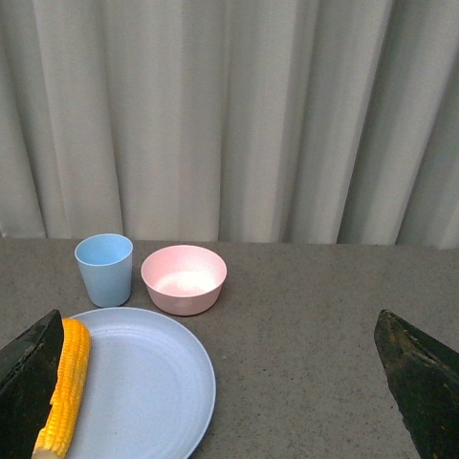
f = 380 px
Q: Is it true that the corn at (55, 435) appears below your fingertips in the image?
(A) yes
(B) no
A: (A) yes
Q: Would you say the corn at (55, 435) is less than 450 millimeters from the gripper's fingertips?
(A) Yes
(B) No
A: (A) Yes
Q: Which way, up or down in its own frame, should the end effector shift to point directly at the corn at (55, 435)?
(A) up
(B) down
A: (B) down
